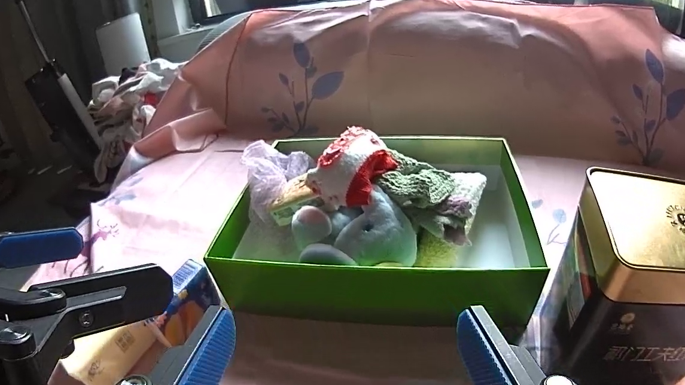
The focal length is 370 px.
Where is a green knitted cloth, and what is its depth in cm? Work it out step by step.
Pixel: (418, 185)
Edges: (385, 173), (447, 198)
Size in the image = √((447 − 385)² + (198 − 173)²) = 67 px
True size ≈ 5.6 cm
Distance from the camera = focal length × true size / size in the image = 370 × 5.6 / 67 = 30.9 cm
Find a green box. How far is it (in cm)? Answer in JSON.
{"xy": [388, 296], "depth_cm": 27.3}
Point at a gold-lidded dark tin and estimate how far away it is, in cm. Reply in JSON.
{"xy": [661, 263], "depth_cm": 13.3}
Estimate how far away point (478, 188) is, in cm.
35.0
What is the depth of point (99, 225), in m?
0.42
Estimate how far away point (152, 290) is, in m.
0.11
